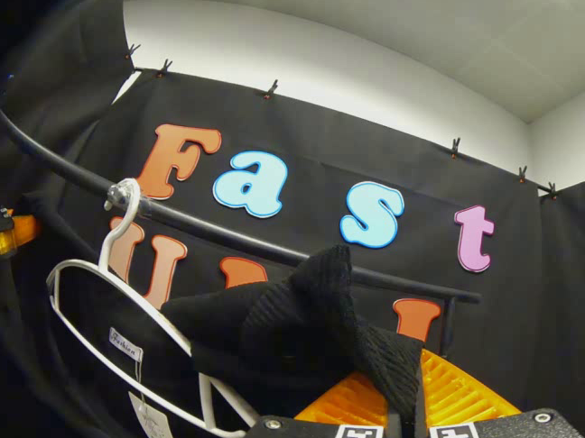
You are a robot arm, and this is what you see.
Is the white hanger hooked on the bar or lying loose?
hooked on the bar
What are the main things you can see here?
There is a white hanger with tags, a dark rail, black fabric, orange gripper fingers, colorful letters on a black backdrop, and some clips along its top edge.
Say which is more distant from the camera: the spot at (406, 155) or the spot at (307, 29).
the spot at (307, 29)
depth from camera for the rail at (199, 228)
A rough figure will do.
25 centimetres
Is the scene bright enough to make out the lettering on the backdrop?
Yes, the light is good enough for the colorful letters to stand out clearly against the dark backdrop.
